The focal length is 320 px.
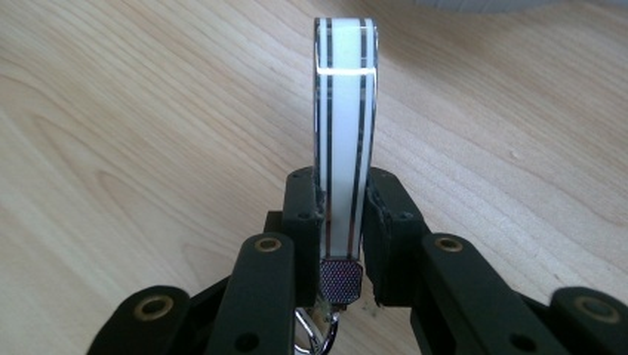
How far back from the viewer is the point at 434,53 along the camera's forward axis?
148 millimetres

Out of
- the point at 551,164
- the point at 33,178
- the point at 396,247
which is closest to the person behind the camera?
the point at 396,247

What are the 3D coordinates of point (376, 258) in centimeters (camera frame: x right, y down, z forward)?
(1.6, 2.1, 8.3)

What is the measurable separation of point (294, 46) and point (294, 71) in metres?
0.01

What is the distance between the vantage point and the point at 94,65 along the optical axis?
0.552ft

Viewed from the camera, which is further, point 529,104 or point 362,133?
point 529,104

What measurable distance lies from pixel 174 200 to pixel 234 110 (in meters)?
0.05

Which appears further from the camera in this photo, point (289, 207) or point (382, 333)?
point (382, 333)

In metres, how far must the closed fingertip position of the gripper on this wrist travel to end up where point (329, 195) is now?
0.02

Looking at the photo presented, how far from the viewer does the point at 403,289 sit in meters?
0.08

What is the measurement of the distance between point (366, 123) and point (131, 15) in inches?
6.13

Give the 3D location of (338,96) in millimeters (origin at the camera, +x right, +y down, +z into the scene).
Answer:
(6, -20, 82)

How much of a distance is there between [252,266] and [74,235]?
0.15 meters

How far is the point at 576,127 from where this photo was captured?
0.14 metres

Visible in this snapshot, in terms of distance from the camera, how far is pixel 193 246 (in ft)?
0.51

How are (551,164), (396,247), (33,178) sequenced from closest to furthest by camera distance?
(396,247)
(551,164)
(33,178)

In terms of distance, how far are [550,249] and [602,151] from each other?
0.05 meters

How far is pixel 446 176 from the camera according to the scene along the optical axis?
14.4cm

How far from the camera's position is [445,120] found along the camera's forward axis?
0.478ft

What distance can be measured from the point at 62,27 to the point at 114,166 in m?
0.08

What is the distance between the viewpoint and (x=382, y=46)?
151 millimetres

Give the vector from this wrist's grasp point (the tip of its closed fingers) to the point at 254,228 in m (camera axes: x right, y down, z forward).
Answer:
(-0.037, 0.018, 0.040)

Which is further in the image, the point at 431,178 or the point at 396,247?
the point at 431,178

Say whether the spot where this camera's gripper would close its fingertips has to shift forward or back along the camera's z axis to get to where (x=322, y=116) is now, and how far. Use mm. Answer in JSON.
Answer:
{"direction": "back", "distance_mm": 29}

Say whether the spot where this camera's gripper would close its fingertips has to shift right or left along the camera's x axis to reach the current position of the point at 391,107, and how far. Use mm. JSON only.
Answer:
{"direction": "right", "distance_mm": 27}

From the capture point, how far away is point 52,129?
16.8 centimetres

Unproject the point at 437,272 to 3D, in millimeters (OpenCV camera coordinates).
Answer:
(24, 19, 63)
